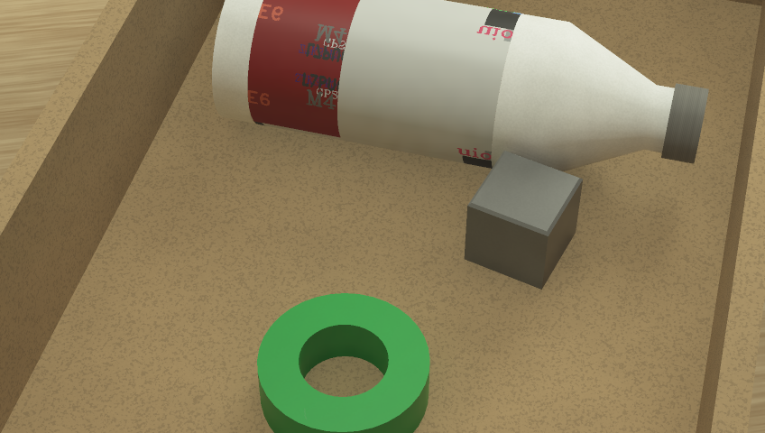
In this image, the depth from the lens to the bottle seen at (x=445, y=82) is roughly 59.1 cm.
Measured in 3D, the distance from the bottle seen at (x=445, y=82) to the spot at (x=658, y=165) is 10.5 cm.
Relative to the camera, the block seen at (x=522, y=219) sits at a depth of 56.9 cm.
